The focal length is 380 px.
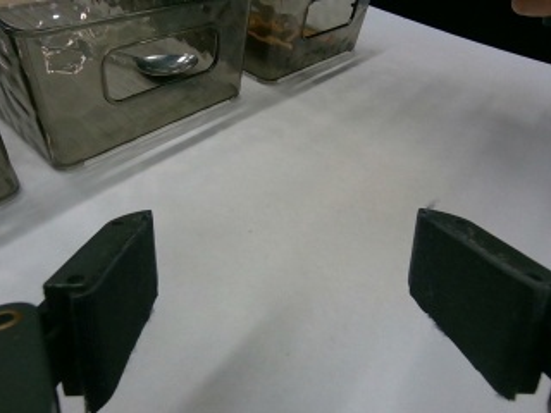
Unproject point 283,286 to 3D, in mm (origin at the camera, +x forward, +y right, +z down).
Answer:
(173, 3, 37)

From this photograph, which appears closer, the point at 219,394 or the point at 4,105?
the point at 219,394

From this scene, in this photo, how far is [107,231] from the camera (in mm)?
84

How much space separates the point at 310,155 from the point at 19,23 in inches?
11.70

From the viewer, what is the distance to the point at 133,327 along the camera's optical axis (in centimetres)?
8.0

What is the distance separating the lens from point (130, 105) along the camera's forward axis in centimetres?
21.0

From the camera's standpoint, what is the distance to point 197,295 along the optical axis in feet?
0.53

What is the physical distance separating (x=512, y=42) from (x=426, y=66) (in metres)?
0.22

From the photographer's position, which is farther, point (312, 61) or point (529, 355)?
point (312, 61)

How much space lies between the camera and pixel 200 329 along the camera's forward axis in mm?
151

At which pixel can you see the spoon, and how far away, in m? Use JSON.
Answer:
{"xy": [164, 62], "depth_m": 0.277}

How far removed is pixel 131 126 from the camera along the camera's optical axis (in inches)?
8.67

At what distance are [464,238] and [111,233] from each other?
0.257ft

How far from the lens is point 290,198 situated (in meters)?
0.22

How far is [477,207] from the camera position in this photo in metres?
0.24

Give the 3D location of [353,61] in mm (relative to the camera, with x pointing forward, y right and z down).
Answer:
(379, 78, -146)

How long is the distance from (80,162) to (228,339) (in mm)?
133

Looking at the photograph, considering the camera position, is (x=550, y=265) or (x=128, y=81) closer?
(x=550, y=265)
